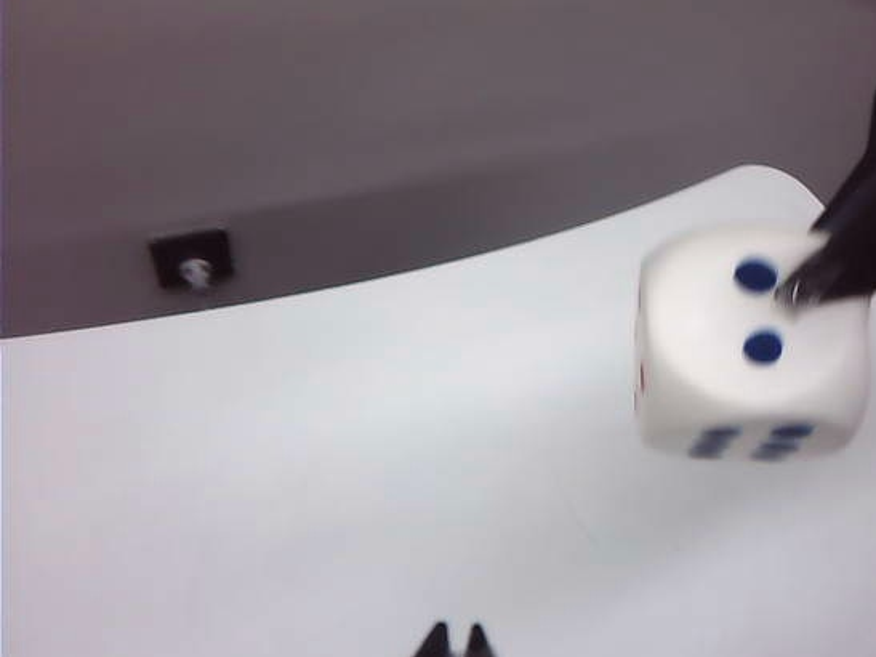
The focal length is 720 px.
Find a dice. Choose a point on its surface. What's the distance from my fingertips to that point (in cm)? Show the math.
Where the fingertips would meet: at (454, 652), depth ≈ 9.5 cm
Dice: at (745, 378), depth ≈ 25.7 cm
Forward = object depth - fingertip depth = 25.7 - 9.5 = 16.2 cm
Right of the fingertips ≈ 8.7 cm
Down from the fingertips ≈ -3.2 cm
Distance = sqrt(forward^2 + right^2 + down^2) = sqrt(16.2^2 + 8.7^2 + (-3.2)^2) = 18.7 cm
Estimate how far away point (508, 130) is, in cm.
96.0
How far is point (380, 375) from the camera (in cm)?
48.1
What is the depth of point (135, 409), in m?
0.432
